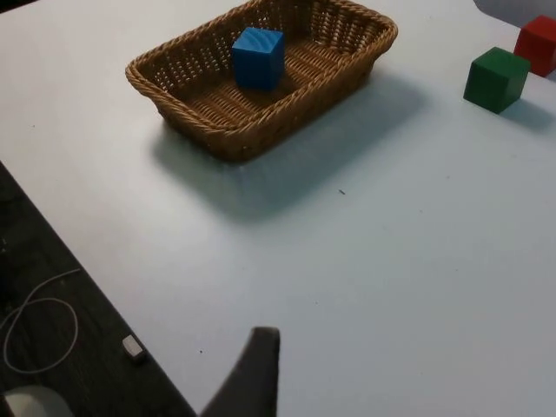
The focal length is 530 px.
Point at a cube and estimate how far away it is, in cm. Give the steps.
Position in the image: (258, 58)
Edges: (258, 28), (258, 89)
Apparent size = 89 − 28 = 61 px
Real size ≈ 7.4 cm
Distance from the camera = focal length × real size / apparent size = 530 × 7.4 / 61 = 64.3 cm
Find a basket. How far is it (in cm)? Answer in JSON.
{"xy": [218, 134], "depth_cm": 52.7}
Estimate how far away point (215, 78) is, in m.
0.690
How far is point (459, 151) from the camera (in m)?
0.592
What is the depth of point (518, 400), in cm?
40.0
